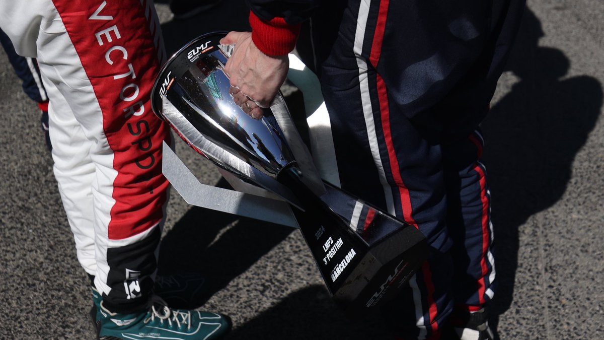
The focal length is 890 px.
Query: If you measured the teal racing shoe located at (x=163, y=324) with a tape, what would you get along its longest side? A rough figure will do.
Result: Approximately 0.3 m.
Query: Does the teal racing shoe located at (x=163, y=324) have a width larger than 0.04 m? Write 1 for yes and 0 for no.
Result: 1
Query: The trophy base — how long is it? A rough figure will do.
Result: Approximately 0.3 m.
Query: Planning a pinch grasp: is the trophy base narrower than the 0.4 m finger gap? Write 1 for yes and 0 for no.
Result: 1
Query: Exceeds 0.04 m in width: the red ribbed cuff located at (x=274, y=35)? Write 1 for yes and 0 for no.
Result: 1
